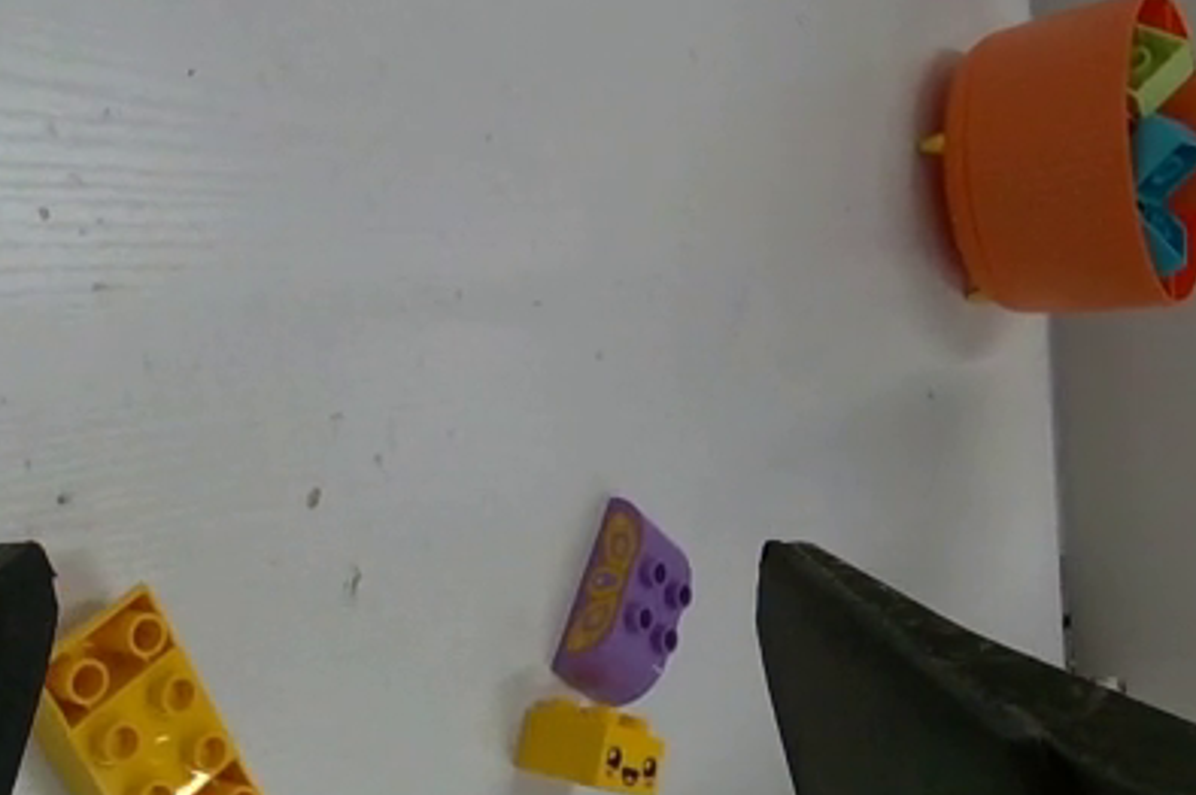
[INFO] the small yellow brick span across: 0.9 inches
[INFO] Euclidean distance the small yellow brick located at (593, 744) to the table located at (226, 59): 8.5 inches
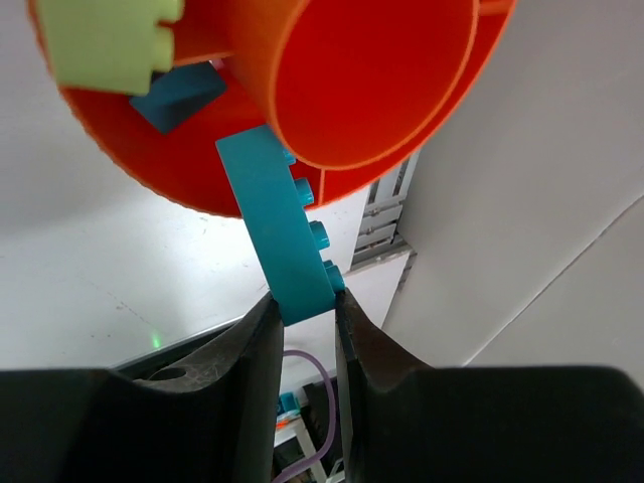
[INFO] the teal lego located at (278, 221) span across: 0.7 inches
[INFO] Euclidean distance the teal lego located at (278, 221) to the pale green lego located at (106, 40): 2.5 inches
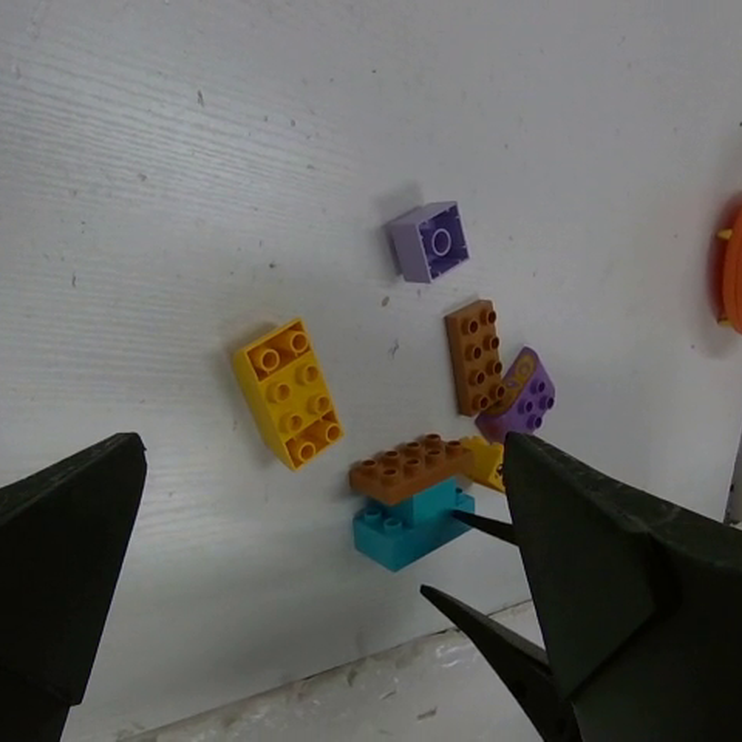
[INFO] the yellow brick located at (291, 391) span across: 1.4 inches
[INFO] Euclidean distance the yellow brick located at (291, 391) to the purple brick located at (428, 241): 4.1 inches
